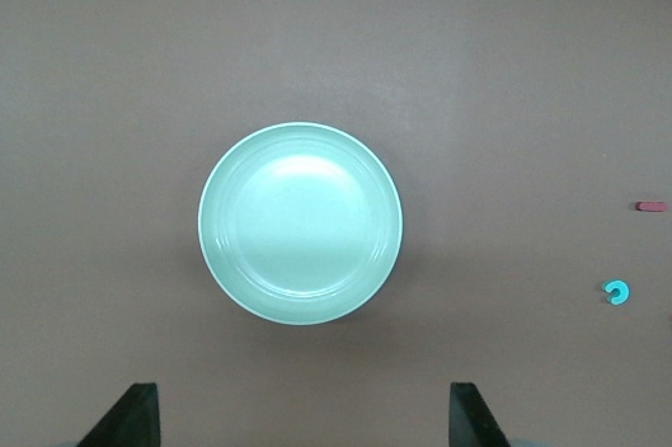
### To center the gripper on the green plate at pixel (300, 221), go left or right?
left

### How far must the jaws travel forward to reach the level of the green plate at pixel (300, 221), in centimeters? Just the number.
33.6

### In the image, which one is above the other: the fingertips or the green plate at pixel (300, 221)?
the green plate at pixel (300, 221)

